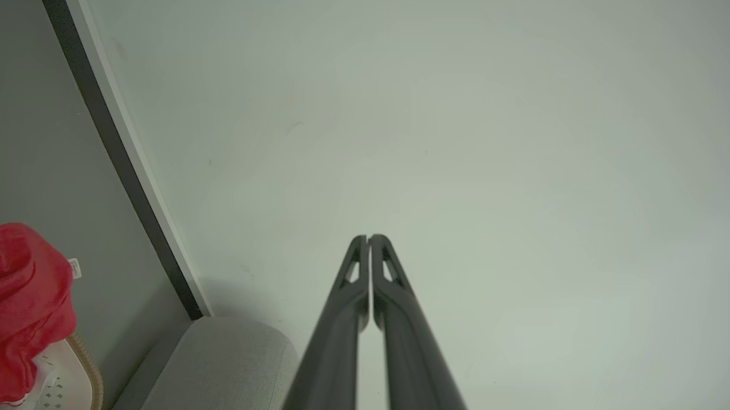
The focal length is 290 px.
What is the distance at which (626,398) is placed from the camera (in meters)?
0.737

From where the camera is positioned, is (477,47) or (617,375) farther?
(617,375)

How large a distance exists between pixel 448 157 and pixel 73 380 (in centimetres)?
64.8

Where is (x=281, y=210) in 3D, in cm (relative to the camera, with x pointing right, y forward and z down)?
(-17.7, 61.5, 1.3)

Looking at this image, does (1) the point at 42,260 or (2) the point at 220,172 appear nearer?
(1) the point at 42,260

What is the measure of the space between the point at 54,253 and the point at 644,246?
98.9cm

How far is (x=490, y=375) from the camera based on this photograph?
77.6cm

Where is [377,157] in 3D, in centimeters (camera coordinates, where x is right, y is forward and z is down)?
(2.2, 53.2, -8.6)

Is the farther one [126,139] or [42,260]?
[126,139]

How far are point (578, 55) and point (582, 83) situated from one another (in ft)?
0.146

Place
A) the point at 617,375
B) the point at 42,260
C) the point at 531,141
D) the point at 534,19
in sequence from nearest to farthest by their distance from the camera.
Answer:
the point at 42,260 < the point at 534,19 < the point at 531,141 < the point at 617,375

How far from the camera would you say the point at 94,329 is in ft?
1.619

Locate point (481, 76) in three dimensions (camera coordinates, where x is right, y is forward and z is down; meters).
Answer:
(0.179, 0.445, -0.197)

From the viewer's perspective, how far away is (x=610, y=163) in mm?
511

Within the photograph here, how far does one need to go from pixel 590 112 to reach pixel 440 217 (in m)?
0.309

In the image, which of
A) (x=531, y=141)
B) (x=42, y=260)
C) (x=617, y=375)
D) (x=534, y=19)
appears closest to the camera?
(x=42, y=260)

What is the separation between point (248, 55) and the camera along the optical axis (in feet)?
1.441

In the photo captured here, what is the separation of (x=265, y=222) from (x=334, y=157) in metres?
0.228

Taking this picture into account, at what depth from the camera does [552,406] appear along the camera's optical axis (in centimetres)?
79.7

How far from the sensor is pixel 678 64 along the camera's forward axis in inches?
16.34

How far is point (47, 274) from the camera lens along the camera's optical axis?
29.5cm

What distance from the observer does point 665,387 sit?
699 millimetres

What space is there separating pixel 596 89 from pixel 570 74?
0.052 m
